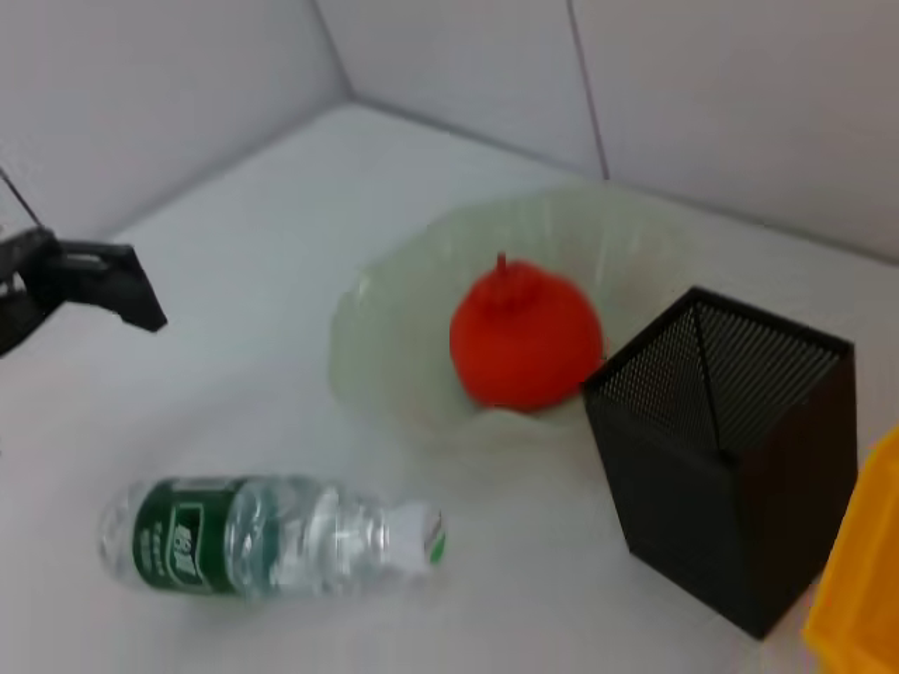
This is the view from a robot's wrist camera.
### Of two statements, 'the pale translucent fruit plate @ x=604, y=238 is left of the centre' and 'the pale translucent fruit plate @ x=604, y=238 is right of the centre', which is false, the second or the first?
the first

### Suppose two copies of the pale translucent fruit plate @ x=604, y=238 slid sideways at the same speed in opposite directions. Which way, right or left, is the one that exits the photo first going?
right

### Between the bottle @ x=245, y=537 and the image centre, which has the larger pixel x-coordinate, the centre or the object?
the centre

